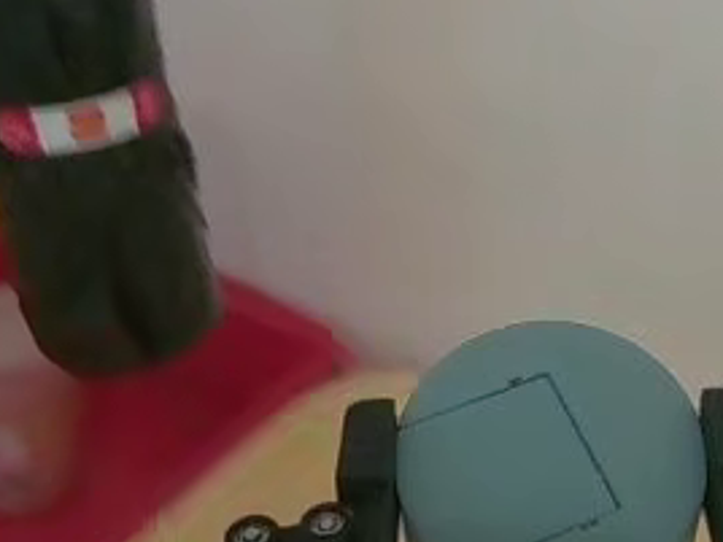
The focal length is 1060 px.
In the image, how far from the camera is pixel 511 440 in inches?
6.53

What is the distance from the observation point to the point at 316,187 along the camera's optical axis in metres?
0.43

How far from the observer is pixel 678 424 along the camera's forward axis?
6.43 inches

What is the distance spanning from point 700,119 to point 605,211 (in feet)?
0.17

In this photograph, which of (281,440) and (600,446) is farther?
(281,440)

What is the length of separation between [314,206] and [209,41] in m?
0.08

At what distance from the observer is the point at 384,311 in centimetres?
43.7

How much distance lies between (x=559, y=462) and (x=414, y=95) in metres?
0.23

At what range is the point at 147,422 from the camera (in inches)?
18.86

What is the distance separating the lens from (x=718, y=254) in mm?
333

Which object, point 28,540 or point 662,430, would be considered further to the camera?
point 28,540

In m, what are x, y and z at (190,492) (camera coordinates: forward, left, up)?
(0.360, 0.054, -0.071)

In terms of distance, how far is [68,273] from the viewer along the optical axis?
25.0 centimetres

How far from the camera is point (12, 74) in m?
0.22

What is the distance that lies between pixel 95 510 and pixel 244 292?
0.338ft

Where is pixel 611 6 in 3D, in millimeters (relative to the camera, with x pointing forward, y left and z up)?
(313, -76, 81)

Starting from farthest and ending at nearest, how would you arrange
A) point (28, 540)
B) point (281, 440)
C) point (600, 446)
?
point (28, 540) > point (281, 440) > point (600, 446)

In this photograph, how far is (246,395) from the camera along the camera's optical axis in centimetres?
46.7

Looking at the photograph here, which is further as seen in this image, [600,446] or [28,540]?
[28,540]

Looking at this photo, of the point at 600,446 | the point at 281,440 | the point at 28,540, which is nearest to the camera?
the point at 600,446

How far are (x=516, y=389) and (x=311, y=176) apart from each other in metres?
0.26

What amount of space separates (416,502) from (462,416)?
0.01 meters

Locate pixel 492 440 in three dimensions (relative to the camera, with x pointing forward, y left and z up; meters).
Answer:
(0.167, -0.021, -0.026)
